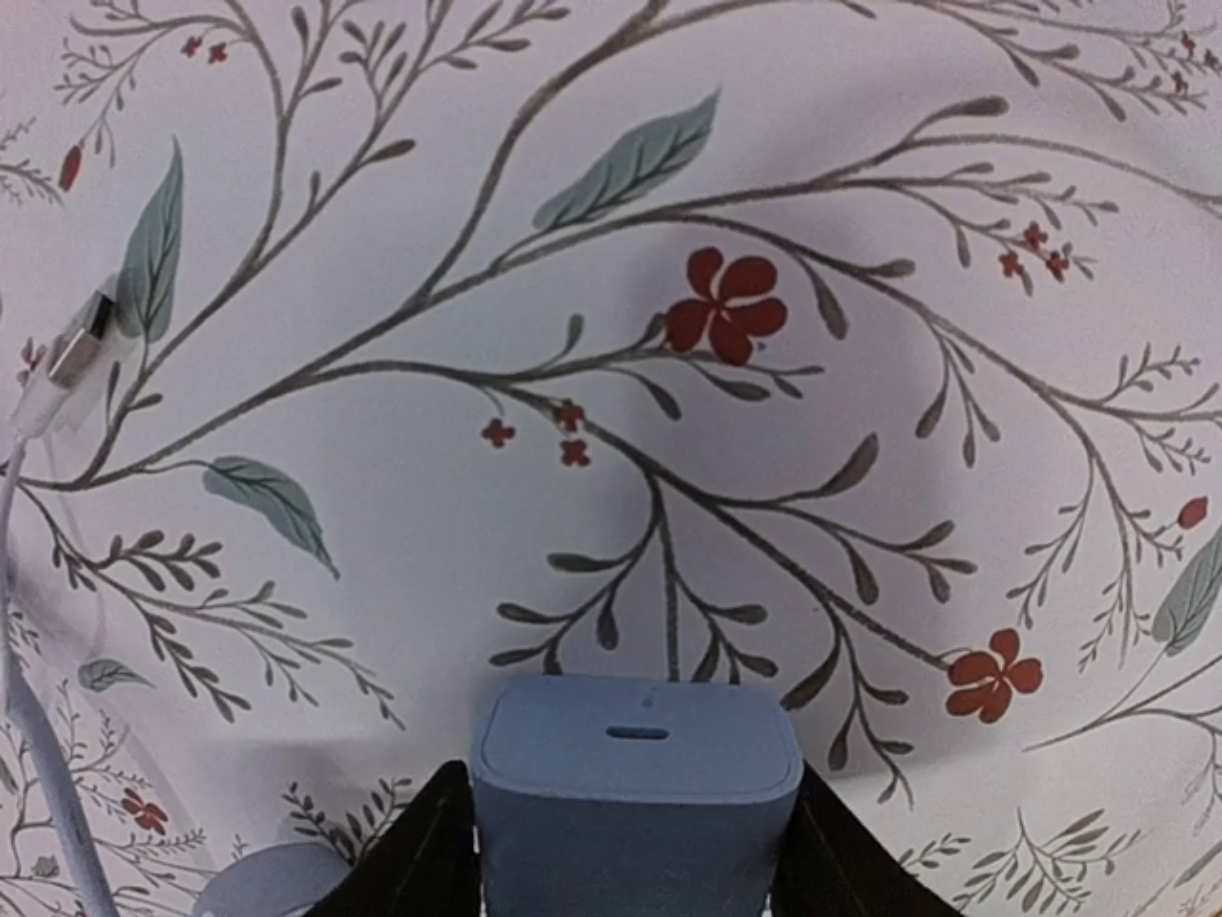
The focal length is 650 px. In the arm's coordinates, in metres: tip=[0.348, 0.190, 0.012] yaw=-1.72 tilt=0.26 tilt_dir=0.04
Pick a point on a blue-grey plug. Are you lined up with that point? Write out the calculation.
Blue-grey plug: at (634, 734)
Going straight down, the gripper lands at: (621, 790)
Error right in the picture ≈ 0.003 m
Error up in the picture ≈ 0.016 m
Picture right, in the arm's axes = (cos(yaw), sin(yaw)) = (cos(-1.72), sin(-1.72)) = (-0.149, -0.989)
Picture up, in the arm's axes = (-sin(yaw), cos(yaw)) = (0.989, -0.149)
Move = error right × picture right + error up × picture up = 0.003 × (-0.149, -0.989) + 0.016 × (0.989, -0.149) = (0.015, -0.005) m
Goal = tip + move = (0.348, 0.190) + (0.015, -0.005) = (0.363, 0.185) m
Distance to move = √(0.015² + (-0.005)²) = 0.016 m
Lined up (within 0.02 m)? 0.016 < 0.02, so yes
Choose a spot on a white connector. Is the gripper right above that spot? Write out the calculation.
White connector: at (77, 352)
Going straight down, the gripper lands at: (621, 790)
Error right in the picture ≈ -0.090 m
Error up in the picture ≈ 0.072 m
Picture right, in the arm's axes = (cos(yaw), sin(yaw)) = (cos(-1.72), sin(-1.72)) = (-0.149, -0.989)
Picture up, in the arm's axes = (-sin(yaw), cos(yaw)) = (0.989, -0.149)
Move = error right × picture right + error up × picture up = -0.090 × (-0.149, -0.989) + 0.072 × (0.989, -0.149) = (0.085, 0.078) m
Goal = tip + move = (0.348, 0.190) + (0.085, 0.078) = (0.433, 0.268) m
Distance to move = √(0.085² + 0.078²) = 0.115 m
Lined up (within 0.02 m)? 0.115 ≥ 0.02, so no
